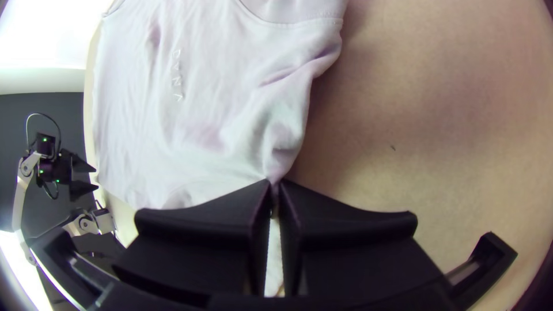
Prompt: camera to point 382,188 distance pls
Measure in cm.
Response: I'd estimate 11 cm.

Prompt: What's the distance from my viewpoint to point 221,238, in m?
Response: Roughly 0.04 m from the viewpoint.

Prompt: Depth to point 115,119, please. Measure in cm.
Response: Maybe 28 cm.

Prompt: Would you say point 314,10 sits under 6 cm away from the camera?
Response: no

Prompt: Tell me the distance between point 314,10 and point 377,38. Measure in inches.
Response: Just about 2 in.

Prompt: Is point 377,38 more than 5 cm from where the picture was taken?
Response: yes

